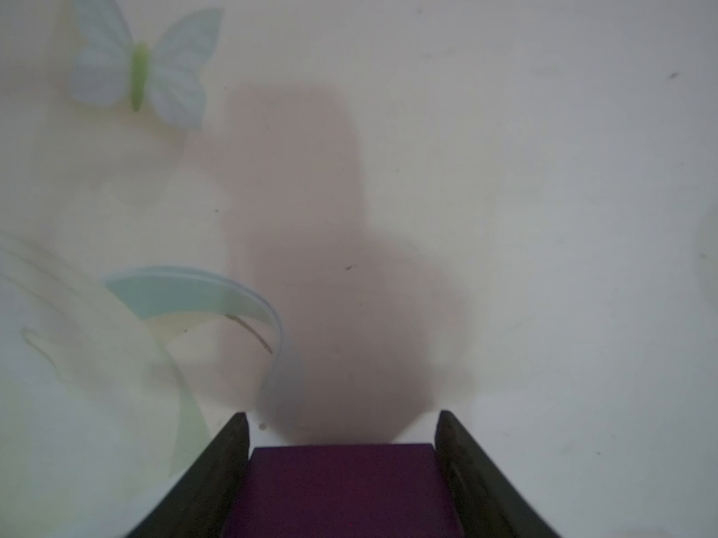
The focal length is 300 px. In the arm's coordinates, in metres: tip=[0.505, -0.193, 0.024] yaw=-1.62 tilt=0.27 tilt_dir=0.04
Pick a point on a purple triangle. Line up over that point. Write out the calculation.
Purple triangle: at (344, 488)
Spot straight below the gripper: (346, 406)
Error right in the picture ≈ 0.000 m
Error up in the picture ≈ -0.007 m
Picture right, in the arm's axes = (cos(yaw), sin(yaw)) = (cos(-1.62), sin(-1.62)) = (-0.049, -0.999)
Picture up, in the arm's axes = (-sin(yaw), cos(yaw)) = (0.999, -0.049)
Move = error right × picture right + error up × picture up = 0.000 × (-0.049, -0.999) + (-0.007) × (0.999, -0.049) = (-0.007, 0.000) m
Target = tip + move = (0.505, -0.193) + (-0.007, 0.000) = (0.498, -0.193) m
Distance to move = √((-0.007)² + 0.000²) = 0.007 m
Lined up before moving (within 0.02 m)? 0.007 < 0.02, so yes
